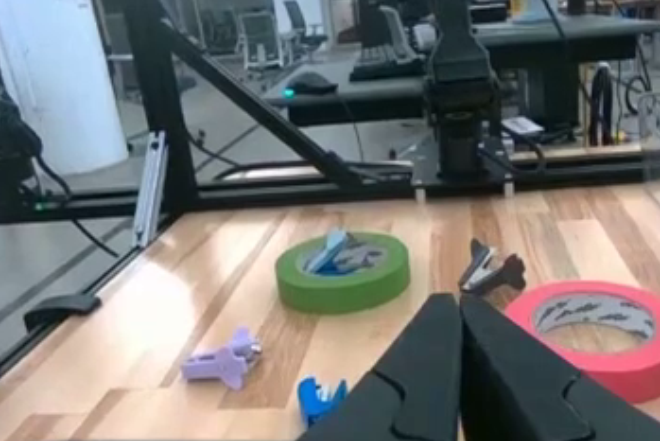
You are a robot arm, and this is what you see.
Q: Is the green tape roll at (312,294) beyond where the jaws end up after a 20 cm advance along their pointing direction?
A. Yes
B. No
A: A
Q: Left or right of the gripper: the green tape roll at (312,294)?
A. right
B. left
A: B
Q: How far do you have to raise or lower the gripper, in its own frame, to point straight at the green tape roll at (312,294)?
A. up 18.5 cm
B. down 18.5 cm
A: B
